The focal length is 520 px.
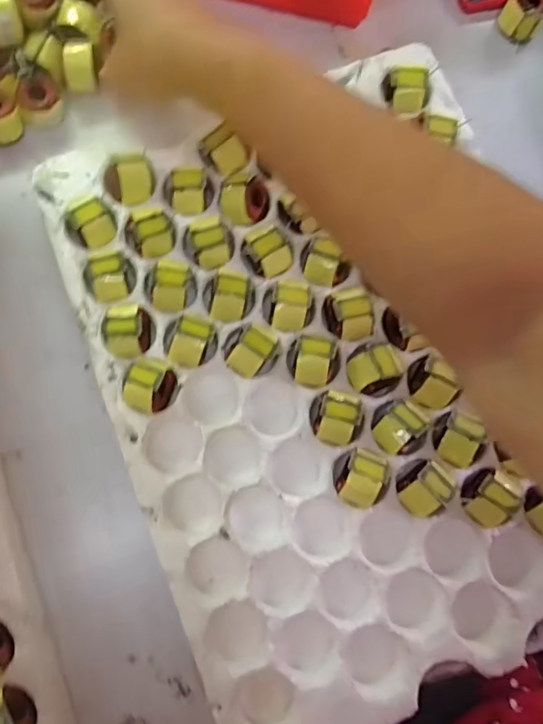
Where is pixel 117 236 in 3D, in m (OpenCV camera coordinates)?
(-0.100, -0.079, 0.325)

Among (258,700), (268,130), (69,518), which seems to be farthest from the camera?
(69,518)

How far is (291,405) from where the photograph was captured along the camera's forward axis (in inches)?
13.09

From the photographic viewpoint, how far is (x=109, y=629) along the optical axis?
0.991ft

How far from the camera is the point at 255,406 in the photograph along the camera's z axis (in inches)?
13.00

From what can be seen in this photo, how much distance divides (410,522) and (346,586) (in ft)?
0.179

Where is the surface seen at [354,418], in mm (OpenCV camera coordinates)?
(46, 34, 306)

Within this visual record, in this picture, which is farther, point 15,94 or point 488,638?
point 15,94

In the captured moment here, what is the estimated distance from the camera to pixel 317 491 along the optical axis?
308 millimetres

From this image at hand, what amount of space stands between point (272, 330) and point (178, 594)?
16.6 cm

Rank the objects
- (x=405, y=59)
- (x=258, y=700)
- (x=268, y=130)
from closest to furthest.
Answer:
(x=268, y=130) → (x=258, y=700) → (x=405, y=59)

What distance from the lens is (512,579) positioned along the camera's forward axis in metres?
0.327

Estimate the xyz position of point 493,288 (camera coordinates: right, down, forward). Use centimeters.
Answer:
(7.7, -2.5, 19.6)

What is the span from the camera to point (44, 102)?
1.142 feet

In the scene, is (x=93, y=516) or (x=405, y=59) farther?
(x=405, y=59)

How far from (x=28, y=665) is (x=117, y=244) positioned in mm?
252

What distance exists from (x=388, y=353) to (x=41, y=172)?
9.77 inches

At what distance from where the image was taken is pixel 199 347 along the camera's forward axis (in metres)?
0.306

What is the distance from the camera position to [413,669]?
28.9cm

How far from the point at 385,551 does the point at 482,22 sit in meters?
0.399

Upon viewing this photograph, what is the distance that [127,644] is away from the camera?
300mm

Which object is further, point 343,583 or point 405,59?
point 405,59

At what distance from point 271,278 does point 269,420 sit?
0.298ft
